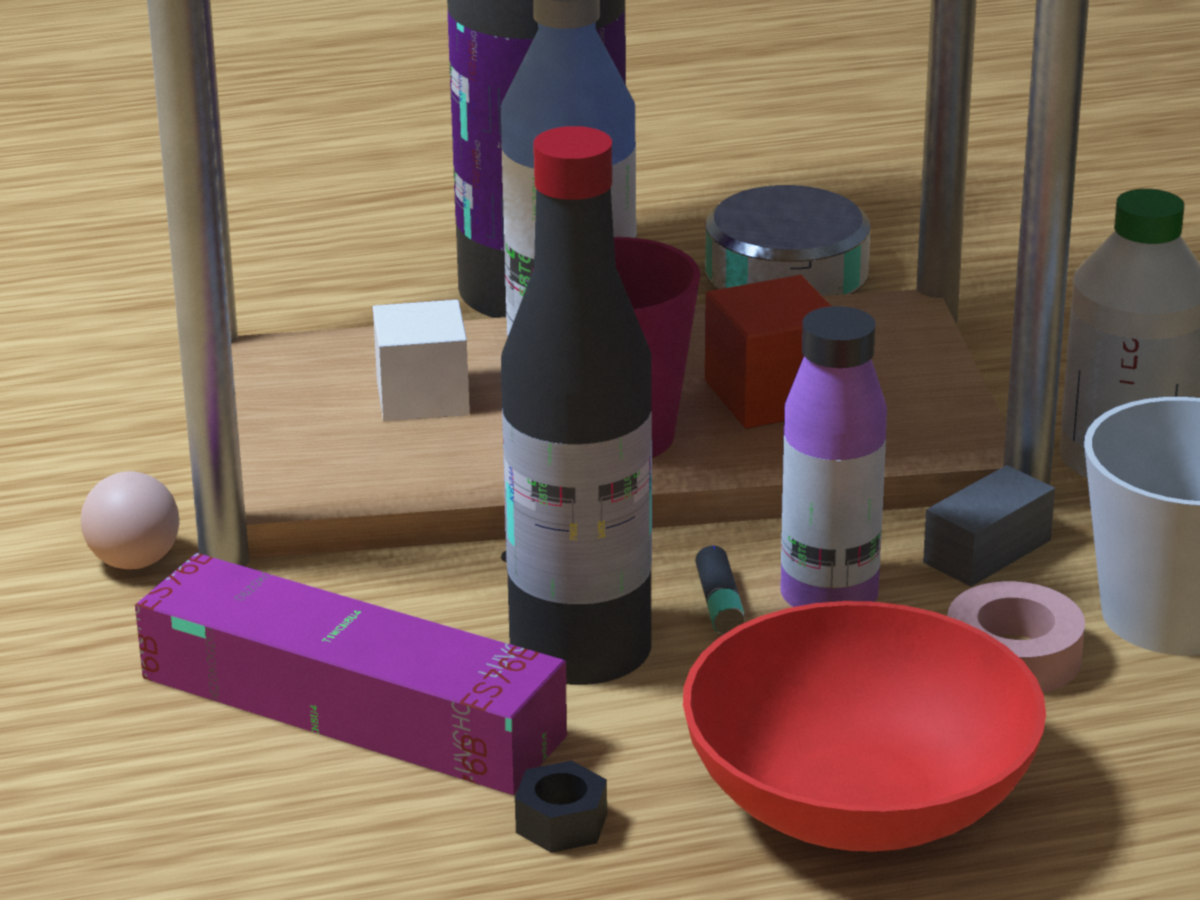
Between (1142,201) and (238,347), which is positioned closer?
(1142,201)

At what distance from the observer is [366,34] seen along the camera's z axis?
1.811 meters

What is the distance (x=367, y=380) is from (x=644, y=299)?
0.146 m

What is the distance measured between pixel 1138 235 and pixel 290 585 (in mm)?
406

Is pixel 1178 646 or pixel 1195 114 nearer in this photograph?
pixel 1178 646

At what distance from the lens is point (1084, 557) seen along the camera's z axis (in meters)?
1.280

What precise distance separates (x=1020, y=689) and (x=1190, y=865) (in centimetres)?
9.3

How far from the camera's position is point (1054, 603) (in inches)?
47.80

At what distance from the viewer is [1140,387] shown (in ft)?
4.280

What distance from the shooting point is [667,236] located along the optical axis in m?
1.561

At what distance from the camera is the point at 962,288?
1505 mm

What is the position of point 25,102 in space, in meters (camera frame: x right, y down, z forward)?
(-0.341, -0.206, 1.724)

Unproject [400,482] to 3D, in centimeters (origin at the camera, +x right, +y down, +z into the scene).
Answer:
(-9.0, 1.5, 130.7)

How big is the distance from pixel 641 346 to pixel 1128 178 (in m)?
0.560

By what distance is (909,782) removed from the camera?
1.133 m

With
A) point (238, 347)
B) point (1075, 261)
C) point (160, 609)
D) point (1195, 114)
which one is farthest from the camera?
point (1195, 114)

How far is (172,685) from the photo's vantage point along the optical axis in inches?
47.19
